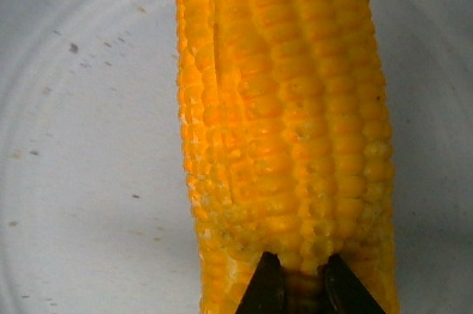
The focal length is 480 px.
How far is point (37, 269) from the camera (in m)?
0.177
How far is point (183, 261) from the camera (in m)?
0.170
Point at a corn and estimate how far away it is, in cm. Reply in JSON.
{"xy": [285, 122], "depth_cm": 9.3}
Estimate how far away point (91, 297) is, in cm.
17.4
